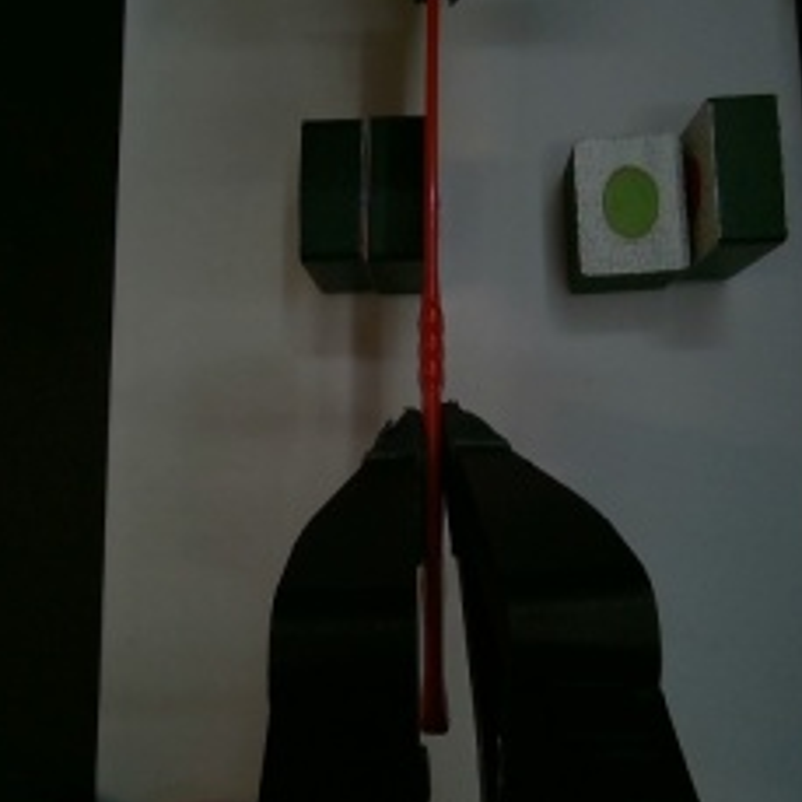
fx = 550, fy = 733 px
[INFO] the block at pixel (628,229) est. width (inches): 1.5
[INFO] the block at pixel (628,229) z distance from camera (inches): 7.4
